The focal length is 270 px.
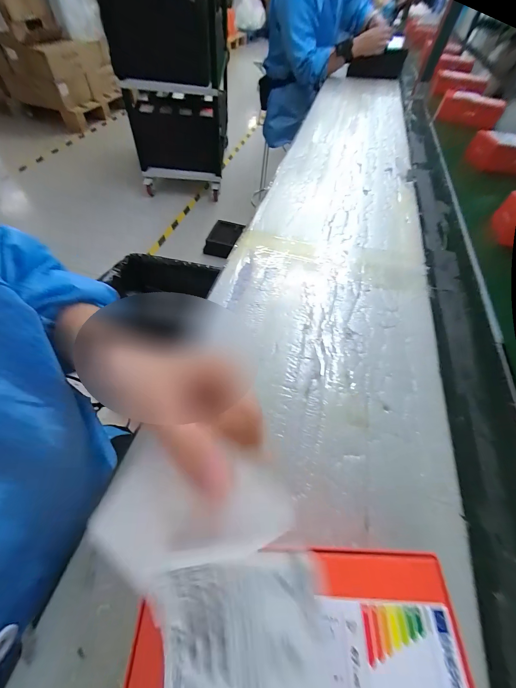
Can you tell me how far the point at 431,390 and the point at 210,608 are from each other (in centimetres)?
29.6

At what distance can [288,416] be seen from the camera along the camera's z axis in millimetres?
284

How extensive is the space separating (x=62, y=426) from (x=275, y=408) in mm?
191

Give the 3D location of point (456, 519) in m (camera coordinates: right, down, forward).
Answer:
(0.170, 0.150, 0.233)

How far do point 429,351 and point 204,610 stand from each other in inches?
13.44

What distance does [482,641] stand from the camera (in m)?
0.190

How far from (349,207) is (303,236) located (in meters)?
0.135

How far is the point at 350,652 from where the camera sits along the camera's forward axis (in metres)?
0.146

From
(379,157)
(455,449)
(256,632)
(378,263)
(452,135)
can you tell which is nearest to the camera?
(256,632)

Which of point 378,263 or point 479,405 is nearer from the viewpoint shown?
point 479,405

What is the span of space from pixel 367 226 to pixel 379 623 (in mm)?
519

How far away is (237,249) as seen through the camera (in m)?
0.451

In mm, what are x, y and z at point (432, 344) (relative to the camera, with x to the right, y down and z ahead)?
(220, 0, 343)

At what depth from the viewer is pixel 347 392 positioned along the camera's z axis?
0.987ft

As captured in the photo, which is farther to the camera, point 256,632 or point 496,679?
point 496,679

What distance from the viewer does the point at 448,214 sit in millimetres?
518

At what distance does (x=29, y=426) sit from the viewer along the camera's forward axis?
201 mm

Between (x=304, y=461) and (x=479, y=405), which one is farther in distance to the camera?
(x=479, y=405)

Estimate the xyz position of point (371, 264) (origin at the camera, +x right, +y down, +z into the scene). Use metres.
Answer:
(0.181, -0.127, 0.431)

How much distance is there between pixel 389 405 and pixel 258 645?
247mm

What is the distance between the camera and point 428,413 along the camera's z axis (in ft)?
0.954

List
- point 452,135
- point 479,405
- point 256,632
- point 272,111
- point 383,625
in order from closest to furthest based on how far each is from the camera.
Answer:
point 256,632 → point 383,625 → point 479,405 → point 452,135 → point 272,111

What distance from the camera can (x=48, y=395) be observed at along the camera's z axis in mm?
215
